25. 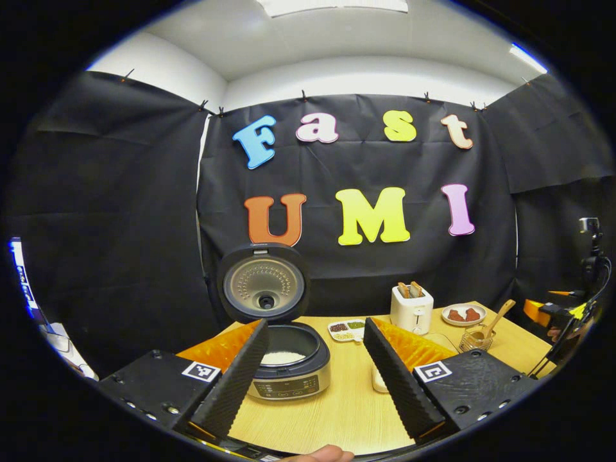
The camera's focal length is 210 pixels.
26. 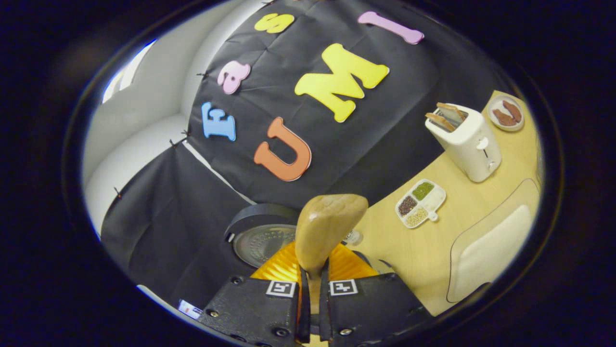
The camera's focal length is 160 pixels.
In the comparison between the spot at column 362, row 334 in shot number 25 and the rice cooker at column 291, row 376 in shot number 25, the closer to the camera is the rice cooker at column 291, row 376 in shot number 25.
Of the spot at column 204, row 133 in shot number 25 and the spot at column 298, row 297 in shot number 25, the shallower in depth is the spot at column 298, row 297 in shot number 25.
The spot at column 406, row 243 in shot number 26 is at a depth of thirty-four centimetres.
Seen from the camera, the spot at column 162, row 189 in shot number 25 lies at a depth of seventy-six centimetres.
